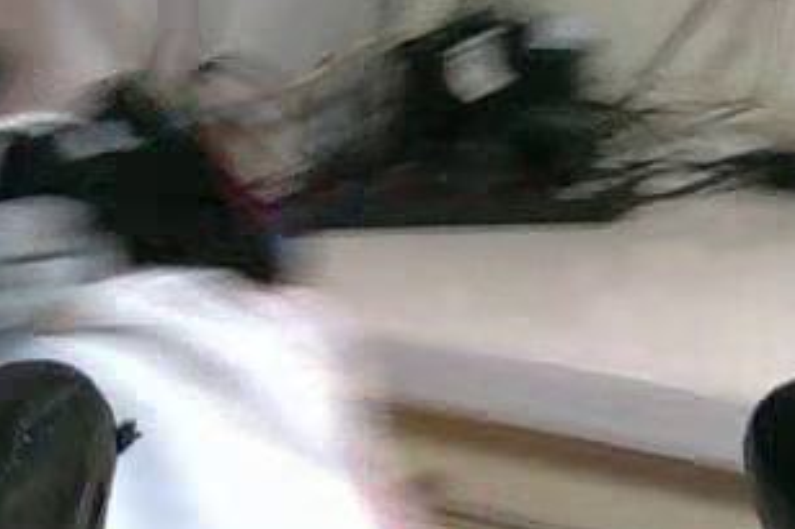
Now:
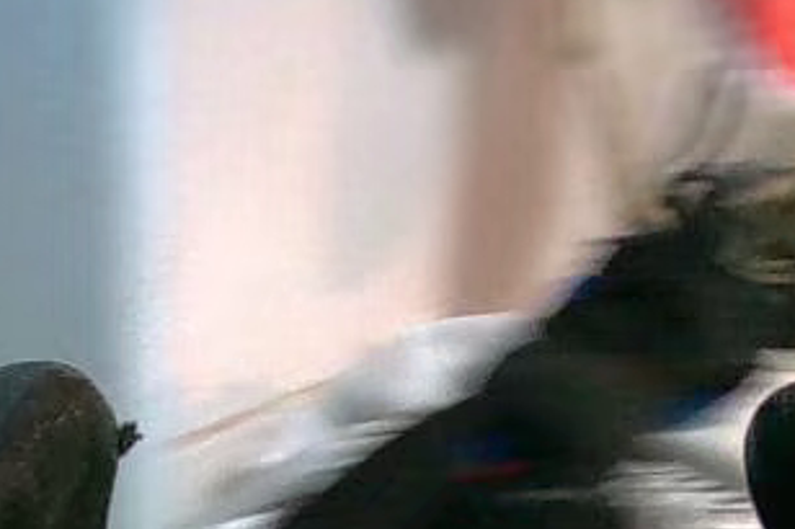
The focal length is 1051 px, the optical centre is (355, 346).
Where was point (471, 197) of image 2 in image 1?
out of view
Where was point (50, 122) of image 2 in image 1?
out of view
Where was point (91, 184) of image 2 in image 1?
out of view
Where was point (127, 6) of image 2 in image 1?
out of view
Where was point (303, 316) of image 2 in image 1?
out of view
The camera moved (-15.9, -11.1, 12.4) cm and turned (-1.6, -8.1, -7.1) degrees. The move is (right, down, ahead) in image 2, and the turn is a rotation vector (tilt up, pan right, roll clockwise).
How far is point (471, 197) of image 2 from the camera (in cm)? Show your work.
Same point in image 1: out of view, so can't triangulate
Estimated depth ≈ 46.4 cm
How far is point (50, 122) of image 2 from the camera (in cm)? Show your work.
Same point in image 1: out of view, so can't triangulate
Estimated depth ≈ 31.6 cm
